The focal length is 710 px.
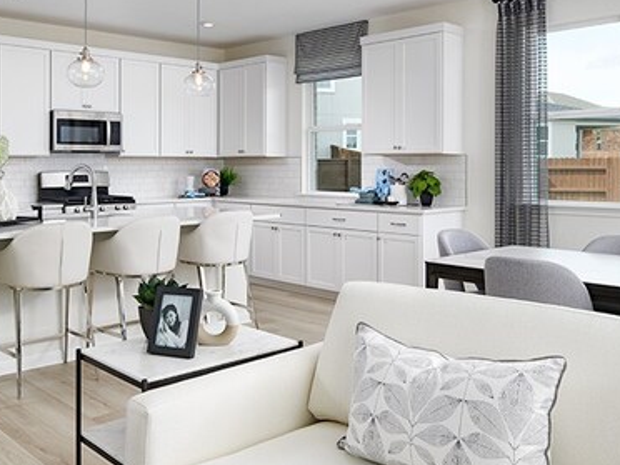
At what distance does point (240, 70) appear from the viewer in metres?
7.62

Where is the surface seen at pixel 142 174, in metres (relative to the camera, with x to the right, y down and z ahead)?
(-1.80, -0.62, 7.62)

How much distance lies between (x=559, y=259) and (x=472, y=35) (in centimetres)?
293

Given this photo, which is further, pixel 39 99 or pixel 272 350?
pixel 39 99

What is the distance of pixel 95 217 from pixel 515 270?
2.66 m

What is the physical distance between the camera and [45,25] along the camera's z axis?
22.3 feet

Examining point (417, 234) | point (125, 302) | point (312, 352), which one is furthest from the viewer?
point (417, 234)

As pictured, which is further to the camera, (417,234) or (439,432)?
(417,234)

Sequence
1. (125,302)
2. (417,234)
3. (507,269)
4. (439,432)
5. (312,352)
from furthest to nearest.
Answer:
(417,234), (125,302), (507,269), (312,352), (439,432)

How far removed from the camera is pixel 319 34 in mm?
7114

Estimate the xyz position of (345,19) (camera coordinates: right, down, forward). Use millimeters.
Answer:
(331, -1983, 6686)

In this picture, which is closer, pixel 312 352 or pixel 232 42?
pixel 312 352

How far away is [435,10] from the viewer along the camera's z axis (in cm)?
619

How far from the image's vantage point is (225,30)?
724 centimetres

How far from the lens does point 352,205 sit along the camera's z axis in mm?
6376

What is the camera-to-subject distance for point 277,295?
6748mm

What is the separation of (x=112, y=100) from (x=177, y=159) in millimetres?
1174

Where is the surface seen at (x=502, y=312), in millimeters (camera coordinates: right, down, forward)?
(490, 204, 1822)

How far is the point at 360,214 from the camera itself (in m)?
6.21

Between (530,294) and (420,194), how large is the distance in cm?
320

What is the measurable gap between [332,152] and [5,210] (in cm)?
387

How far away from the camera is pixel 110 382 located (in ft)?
12.8

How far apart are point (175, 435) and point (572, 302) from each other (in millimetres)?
1785
